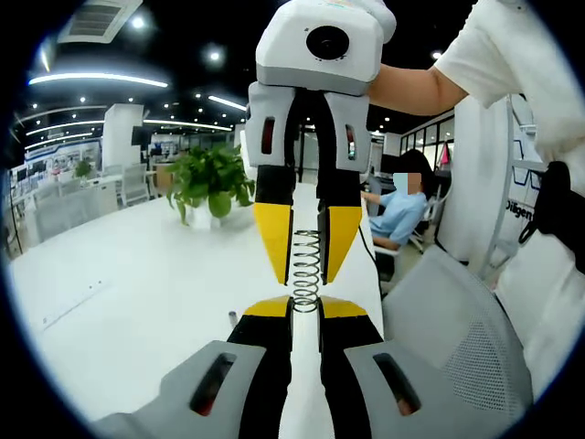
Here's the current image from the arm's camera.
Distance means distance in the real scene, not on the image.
Between the spot at (204,98) and the spot at (305,207), how far is it? Roughly is fine. Tell me briefly. Answer: That's roughly 5274 mm.
Which is further into the scene, the spot at (204,98) or the spot at (198,347)? Tell me briefly. Answer: the spot at (204,98)
Is the separation between the spot at (237,122) and the camera under 7000 mm? Return a boolean. Answer: true
How distant is the spot at (208,115) from the spot at (237,122)? Roughly is fine. Tell me briefly. Answer: Approximately 1015 mm.
how far away is the spot at (305,207) from the camera in this shot
Roughly is fine. Tell me briefly. Answer: I'd estimate 1018 mm.
